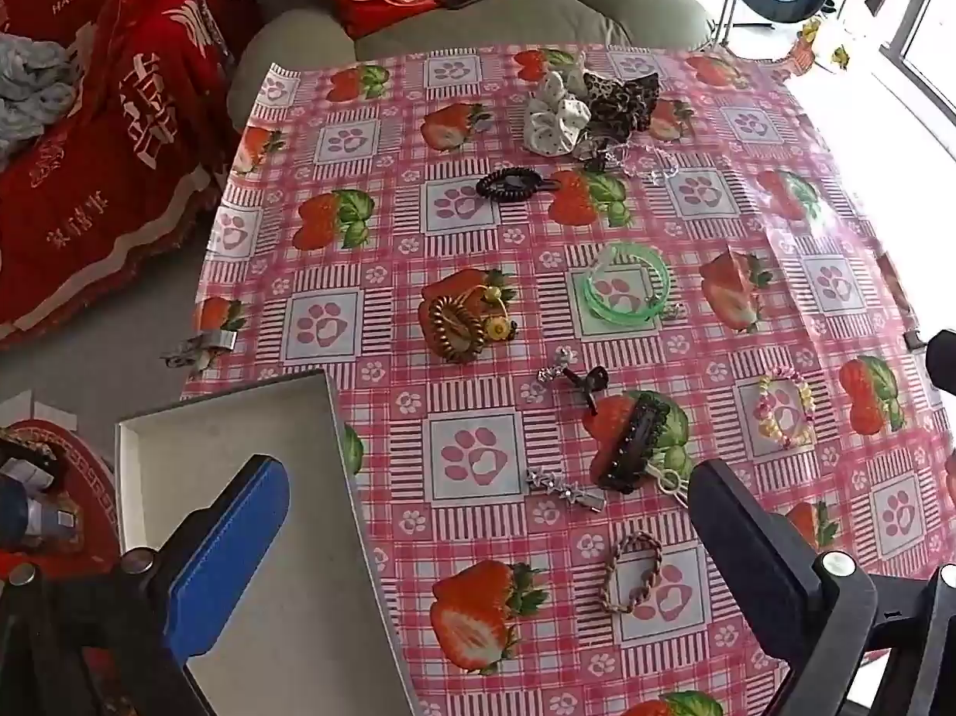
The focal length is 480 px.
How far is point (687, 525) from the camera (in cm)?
31.3
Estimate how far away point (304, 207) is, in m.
0.469
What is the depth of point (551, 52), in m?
0.585
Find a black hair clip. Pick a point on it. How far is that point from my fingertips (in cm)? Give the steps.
Where the fingertips would meet: at (484, 446), depth ≈ 13.1 cm
Black hair clip: at (508, 183), depth ≈ 45.6 cm
Forward = object depth - fingertip depth = 45.6 - 13.1 = 32.5 cm
Right of the fingertips ≈ 2.3 cm
Down from the fingertips ≈ -17.2 cm
Straight-line distance = sqrt(forward^2 + right^2 + down^2) = sqrt(32.5^2 + 2.3^2 + (-17.2)^2) = 36.8 cm
